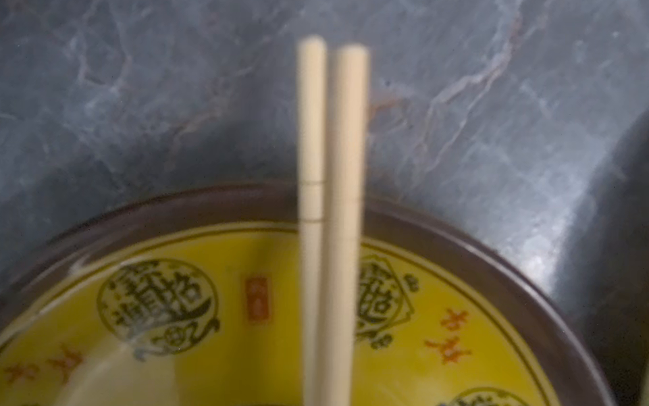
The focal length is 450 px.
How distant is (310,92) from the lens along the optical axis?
9.0 centimetres

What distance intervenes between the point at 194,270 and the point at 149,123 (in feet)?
0.09

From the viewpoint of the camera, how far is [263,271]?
0.292 feet

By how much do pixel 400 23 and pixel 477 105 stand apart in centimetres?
2.2

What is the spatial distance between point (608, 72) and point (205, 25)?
8.1 cm

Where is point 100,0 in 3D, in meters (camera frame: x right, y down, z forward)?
(-0.042, -0.035, 0.086)

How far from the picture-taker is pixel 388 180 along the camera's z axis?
0.309 feet

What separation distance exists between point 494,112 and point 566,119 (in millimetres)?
16

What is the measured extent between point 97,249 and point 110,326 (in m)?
0.02

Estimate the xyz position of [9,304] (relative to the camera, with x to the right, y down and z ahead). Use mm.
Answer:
(-54, 17, 77)

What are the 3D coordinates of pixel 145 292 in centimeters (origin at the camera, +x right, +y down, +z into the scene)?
(-3.5, 1.6, 8.7)

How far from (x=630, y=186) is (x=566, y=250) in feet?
0.06

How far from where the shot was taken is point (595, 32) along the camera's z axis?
0.09m

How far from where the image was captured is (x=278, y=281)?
90 mm

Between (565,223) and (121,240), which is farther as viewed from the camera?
(565,223)

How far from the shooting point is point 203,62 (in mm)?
89

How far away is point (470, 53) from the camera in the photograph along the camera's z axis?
92mm

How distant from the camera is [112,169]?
91 millimetres

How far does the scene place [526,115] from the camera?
9.4cm
